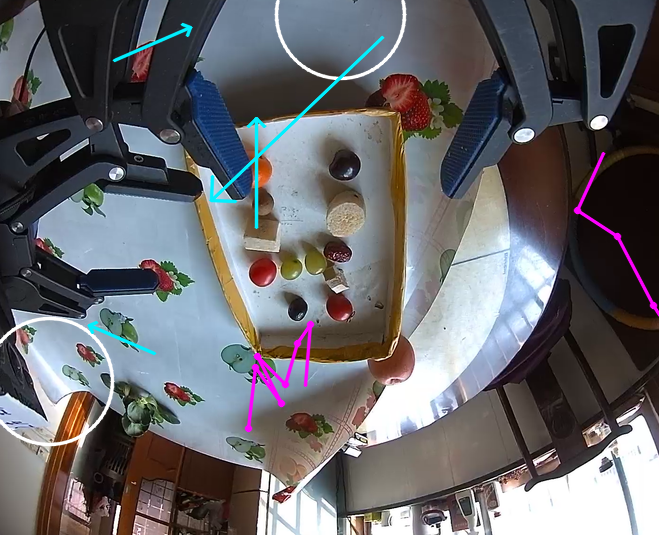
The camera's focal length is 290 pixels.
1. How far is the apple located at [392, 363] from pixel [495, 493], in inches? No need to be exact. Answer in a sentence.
distance from the apple located at [392, 363] to pixel [495, 493] is roughly 42 inches
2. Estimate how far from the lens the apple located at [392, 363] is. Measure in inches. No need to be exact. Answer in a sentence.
Along the camera's viewing axis, the apple located at [392, 363] is 14 inches out.
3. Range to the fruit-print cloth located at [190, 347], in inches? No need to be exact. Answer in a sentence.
The camera is separated from the fruit-print cloth located at [190, 347] by 17 inches.
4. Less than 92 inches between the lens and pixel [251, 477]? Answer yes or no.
Yes.
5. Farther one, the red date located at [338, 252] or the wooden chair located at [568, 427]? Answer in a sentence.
Between the red date located at [338, 252] and the wooden chair located at [568, 427], the object deeper in the scene is the wooden chair.
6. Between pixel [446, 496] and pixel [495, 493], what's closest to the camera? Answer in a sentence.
Measured from the camera, the closer of pixel [446, 496] and pixel [495, 493] is pixel [495, 493].
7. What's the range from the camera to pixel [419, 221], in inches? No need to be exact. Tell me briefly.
Measured from the camera, pixel [419, 221] is 12 inches away.
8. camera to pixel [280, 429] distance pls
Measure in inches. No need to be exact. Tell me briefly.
The camera sees pixel [280, 429] at a depth of 20 inches.
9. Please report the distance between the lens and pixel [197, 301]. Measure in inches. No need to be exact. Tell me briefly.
Looking through the camera, pixel [197, 301] is about 15 inches away.
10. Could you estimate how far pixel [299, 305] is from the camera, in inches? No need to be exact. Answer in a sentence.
From where the picture was taken, pixel [299, 305] is about 14 inches away.
